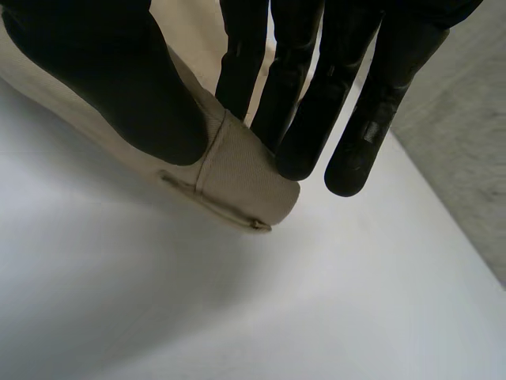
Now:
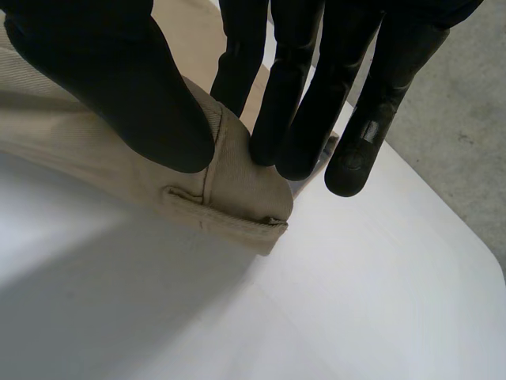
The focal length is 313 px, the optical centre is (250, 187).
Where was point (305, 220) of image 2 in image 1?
[377, 364]
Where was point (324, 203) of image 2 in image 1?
[406, 343]
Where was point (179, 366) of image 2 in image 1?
out of view
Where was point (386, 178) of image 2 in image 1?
[491, 326]
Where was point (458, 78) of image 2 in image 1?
out of view
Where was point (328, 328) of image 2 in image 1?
out of view
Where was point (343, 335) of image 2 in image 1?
out of view
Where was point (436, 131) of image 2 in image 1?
out of view
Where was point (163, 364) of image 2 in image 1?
out of view
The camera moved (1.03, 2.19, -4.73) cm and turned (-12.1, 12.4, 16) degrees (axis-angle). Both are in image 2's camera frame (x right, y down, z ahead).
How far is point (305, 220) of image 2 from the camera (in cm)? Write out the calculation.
Match in image 1: (377, 364)
Lens distortion: small
Corrected for the turn = (377, 364) rotated by (12.1, -12.4, -16) degrees = (326, 251)
Parallax in y = 251 - 220 = 31 px
Pixels from centre = 251 - 187 = 64 px
Depth = (focal length * move down - pixels from centre * move ahead) / parallax = (313 * 2.19 - 64 * (-4.73)) / 31 = (685.47 - (-302.72)) / 31 = 988.19 / 31 = 31.9 cm
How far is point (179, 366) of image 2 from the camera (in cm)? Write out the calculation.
Match in image 1: out of view, so can't triangulate
Estimated depth ~ 16.8 cm
